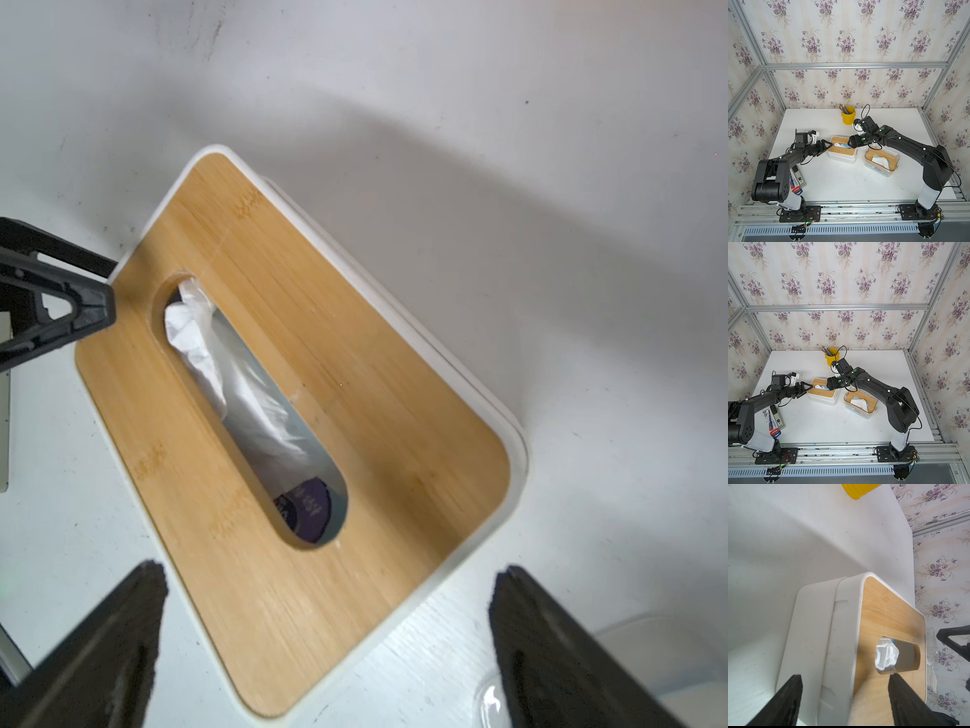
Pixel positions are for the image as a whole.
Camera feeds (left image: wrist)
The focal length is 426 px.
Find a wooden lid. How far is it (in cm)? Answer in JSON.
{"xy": [365, 429], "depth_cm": 14.6}
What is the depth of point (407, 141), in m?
0.238
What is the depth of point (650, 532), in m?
0.184
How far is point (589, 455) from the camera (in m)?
0.195
